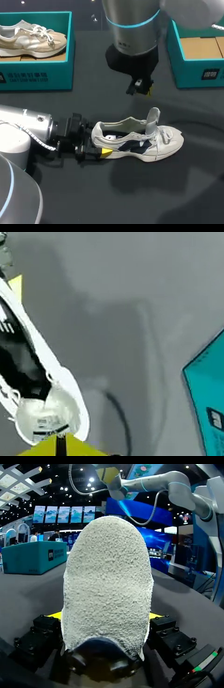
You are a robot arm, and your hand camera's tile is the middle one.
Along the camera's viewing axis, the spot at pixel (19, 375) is 30.5 centimeters out.
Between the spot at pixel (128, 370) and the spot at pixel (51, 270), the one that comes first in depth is the spot at pixel (51, 270).
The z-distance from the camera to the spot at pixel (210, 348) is 45.9 centimeters.
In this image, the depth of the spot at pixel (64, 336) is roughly 34.8 centimeters.
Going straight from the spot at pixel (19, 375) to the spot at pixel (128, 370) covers 18.7 centimeters.
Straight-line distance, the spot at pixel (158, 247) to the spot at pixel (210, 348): 23.3 centimeters.
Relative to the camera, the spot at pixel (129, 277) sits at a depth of 38.4 centimeters.
